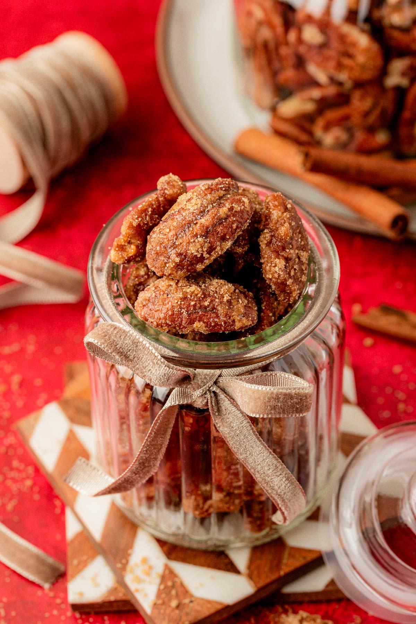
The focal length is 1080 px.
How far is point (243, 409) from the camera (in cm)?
29.5
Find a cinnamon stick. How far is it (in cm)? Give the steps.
Location: (328, 184)
Endpoints: (239, 134), (406, 226)
Apparent size = sqrt((406 - 239)^2 + (226 - 134)^2) = 191 px
Real size ≈ 8.0 cm
Distance from the camera = focal length * real size / apparent size = 1080 * 8.0 / 191 = 45.2 cm
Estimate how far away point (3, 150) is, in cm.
45.4
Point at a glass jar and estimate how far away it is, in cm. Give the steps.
Location: (196, 444)
Endpoints: (166, 539), (298, 207)
Apparent size = sqrt((298 - 166)^2 + (539 - 207)^2) = 357 px
Real size ≈ 10.8 cm
Distance from the camera = focal length * real size / apparent size = 1080 * 10.8 / 357 = 32.7 cm
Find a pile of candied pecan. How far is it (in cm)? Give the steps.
Location: (213, 259)
Endpoints: (110, 254), (306, 263)
Apparent size = sqrt((306 - 110)^2 + (263 - 254)^2) = 196 px
Real size ≈ 5.4 cm
Distance from the camera = focal length * real size / apparent size = 1080 * 5.4 / 196 = 29.8 cm
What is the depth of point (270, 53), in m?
0.447
